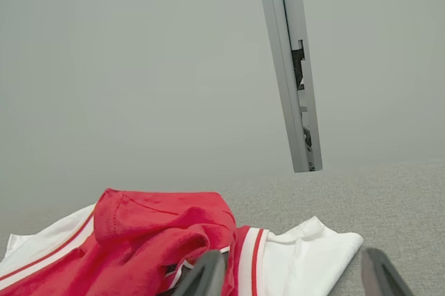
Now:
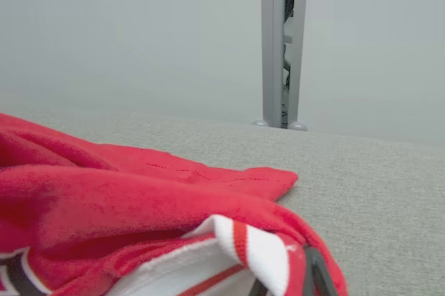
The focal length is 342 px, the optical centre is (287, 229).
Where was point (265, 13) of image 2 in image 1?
[282, 94]
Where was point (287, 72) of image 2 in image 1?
[306, 135]
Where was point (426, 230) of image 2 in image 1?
[436, 210]
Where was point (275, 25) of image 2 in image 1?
[292, 101]
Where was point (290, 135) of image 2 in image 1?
[321, 173]
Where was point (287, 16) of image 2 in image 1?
[299, 90]
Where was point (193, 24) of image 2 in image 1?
[228, 113]
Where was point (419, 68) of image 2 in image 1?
[415, 104]
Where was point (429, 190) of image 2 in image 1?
[435, 185]
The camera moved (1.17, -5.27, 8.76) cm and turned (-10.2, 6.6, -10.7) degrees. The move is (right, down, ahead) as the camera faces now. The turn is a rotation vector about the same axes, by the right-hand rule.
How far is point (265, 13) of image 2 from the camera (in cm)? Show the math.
In image 1: (282, 94)
Lens distortion: small
With the camera's turn undone = (282, 94) rotated by (10.2, -6.6, 10.7) degrees = (274, 15)
Parallax in x = 274 − 265 = 9 px, too small to triangulate
Estimated depth ≈ 52.5 cm
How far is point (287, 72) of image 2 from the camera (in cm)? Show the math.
In image 1: (306, 135)
Lens distortion: small
With the camera's turn undone = (306, 135) rotated by (10.2, -6.6, 10.7) degrees = (291, 68)
Parallax in x = 291 − 287 = 4 px, too small to triangulate
Estimated depth ≈ 59.1 cm
